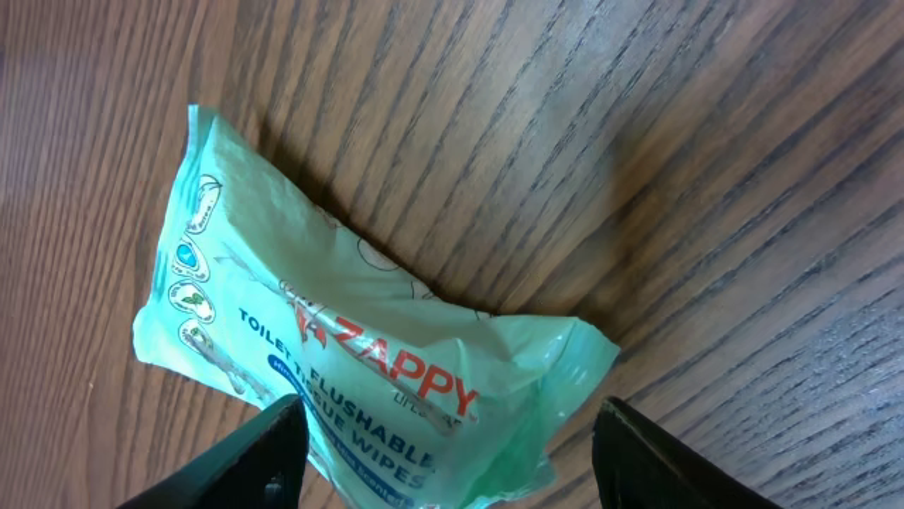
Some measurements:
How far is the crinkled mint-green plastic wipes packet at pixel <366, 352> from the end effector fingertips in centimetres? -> 2 cm
